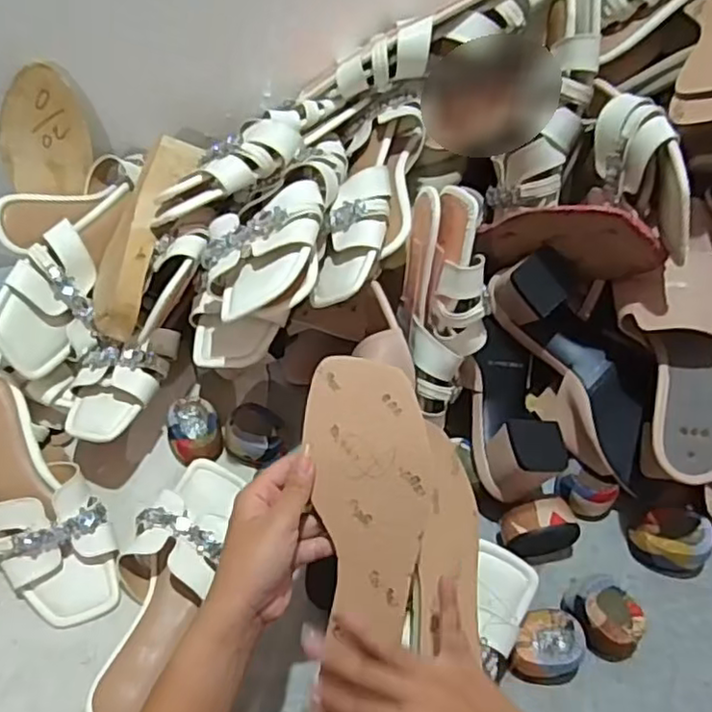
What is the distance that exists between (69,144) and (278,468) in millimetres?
412

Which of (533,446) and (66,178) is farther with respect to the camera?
(66,178)

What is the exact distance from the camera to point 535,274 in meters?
0.563

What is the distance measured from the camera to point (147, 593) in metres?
0.529

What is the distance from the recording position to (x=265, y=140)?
571mm

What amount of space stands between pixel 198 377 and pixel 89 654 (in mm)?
290

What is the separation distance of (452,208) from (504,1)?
200 millimetres

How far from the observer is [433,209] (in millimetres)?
517

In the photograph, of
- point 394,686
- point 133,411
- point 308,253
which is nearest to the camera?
point 394,686

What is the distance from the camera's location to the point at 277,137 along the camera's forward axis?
22.64 inches

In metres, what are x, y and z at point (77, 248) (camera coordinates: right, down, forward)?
(-0.258, -0.097, 0.591)

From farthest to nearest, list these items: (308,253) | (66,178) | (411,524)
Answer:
(66,178), (308,253), (411,524)

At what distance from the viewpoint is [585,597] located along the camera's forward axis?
52.1cm

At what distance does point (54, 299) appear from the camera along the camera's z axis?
574 millimetres

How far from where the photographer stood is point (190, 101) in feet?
2.207

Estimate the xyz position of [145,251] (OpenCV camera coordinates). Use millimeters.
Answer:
(-185, -90, 566)

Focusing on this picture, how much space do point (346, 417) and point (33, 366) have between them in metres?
0.319

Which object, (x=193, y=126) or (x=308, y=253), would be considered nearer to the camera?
(x=308, y=253)

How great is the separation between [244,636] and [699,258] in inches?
18.14

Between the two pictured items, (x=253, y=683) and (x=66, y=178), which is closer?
(x=253, y=683)

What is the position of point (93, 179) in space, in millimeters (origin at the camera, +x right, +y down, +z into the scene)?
(-261, -172, 643)

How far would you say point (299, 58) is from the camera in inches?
26.19

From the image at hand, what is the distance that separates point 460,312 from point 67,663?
17.16 inches
